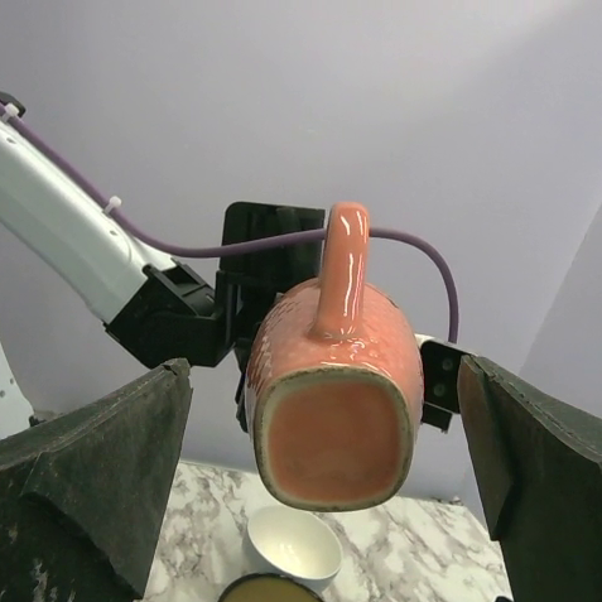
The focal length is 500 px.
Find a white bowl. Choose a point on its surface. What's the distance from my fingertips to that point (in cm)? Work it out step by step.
Where the fingertips would meet: pixel (326, 371), depth ≈ 14.9 cm
White bowl: pixel (289, 543), depth ≈ 59.9 cm
Forward = object depth - fingertip depth = 59.9 - 14.9 = 45.0 cm
Right of the fingertips ≈ -6.3 cm
Down from the fingertips ≈ 26.9 cm
Total distance = sqrt(forward^2 + right^2 + down^2) = sqrt(45.0^2 + (-6.3)^2 + 26.9^2) = 52.8 cm
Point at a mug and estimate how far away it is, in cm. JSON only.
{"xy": [335, 371], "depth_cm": 12.7}
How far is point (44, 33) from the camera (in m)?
0.558
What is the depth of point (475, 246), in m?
0.849
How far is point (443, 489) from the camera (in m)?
1.007
